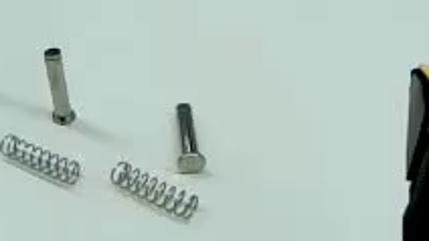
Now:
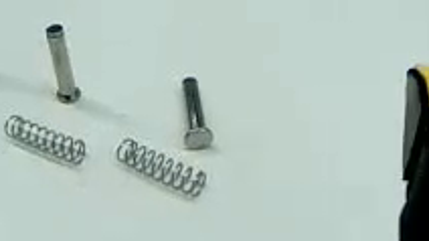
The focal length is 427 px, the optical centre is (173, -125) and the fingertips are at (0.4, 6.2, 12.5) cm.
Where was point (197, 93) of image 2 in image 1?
[191, 119]
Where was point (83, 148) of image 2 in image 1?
[78, 169]
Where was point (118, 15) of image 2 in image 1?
[114, 38]
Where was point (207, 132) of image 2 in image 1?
[200, 157]
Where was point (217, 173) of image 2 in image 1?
[209, 196]
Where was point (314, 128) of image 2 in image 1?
[306, 154]
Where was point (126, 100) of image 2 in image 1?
[121, 123]
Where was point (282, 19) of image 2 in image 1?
[276, 46]
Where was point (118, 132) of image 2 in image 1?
[112, 155]
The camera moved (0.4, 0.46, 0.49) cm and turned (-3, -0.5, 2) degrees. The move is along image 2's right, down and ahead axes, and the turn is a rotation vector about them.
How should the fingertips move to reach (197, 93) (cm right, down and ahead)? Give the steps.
In image 1: (191, 119)
Lens distortion: too large to triangulate
Estimated depth ≈ 24.7 cm
Right of the camera ≈ 1.5 cm
Down from the camera ≈ 13.9 cm
From the fingertips = (right, down, depth) - fingertips = (1.5, 13.9, 24.7) - (0.4, 6.2, 12.5) = (1.1, 7.7, 12.2) cm
Between the fingers? no
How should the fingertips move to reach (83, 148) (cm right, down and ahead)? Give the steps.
In image 1: (78, 169)
Lens distortion: too large to triangulate
Estimated depth ≈ 20.7 cm
Right of the camera ≈ -5.2 cm
Down from the camera ≈ 15.8 cm
From the fingertips = (right, down, depth) - fingertips = (-5.2, 15.8, 20.7) - (0.4, 6.2, 12.5) = (-5.6, 9.6, 8.2) cm
Between the fingers? no
